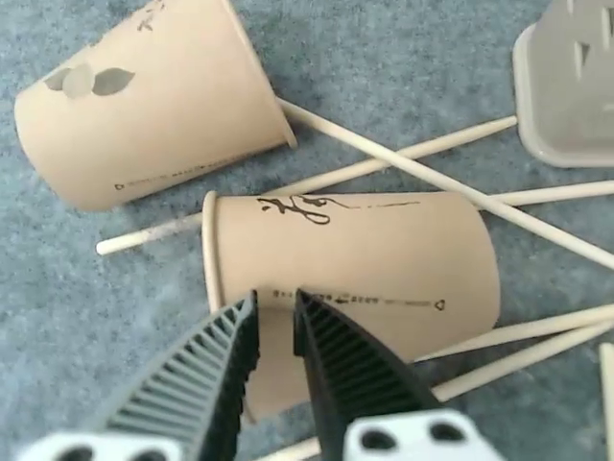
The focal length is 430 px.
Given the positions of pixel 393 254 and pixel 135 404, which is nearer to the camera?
pixel 135 404

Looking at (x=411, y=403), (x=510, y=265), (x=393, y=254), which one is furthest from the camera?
(x=510, y=265)

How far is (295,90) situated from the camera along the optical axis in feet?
0.634

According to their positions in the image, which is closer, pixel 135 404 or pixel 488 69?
pixel 135 404

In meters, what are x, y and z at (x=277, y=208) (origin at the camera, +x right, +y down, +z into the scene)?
(-0.009, -0.008, 0.145)

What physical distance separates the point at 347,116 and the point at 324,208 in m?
0.062

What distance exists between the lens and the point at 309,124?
0.620ft

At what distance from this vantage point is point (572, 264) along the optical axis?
6.98 inches

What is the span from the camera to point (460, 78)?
0.629 ft

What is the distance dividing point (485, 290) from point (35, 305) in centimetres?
17.7

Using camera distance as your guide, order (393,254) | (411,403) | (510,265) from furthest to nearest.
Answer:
(510,265)
(393,254)
(411,403)

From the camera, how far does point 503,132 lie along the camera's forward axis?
7.40 inches

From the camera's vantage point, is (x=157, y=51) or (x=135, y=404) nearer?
(x=135, y=404)

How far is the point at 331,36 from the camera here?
19.8 centimetres

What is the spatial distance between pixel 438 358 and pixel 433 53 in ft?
0.433

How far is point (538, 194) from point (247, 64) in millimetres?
128

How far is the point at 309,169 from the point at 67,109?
0.092m

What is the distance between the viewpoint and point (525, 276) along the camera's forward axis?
0.177 metres

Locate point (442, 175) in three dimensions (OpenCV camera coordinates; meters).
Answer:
(0.057, -0.024, 0.181)

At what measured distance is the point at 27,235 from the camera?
18.7 centimetres

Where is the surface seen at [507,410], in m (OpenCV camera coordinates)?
(0.078, 0.069, 0.168)

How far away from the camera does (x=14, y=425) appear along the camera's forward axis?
0.570 ft

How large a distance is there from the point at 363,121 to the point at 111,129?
0.331 ft
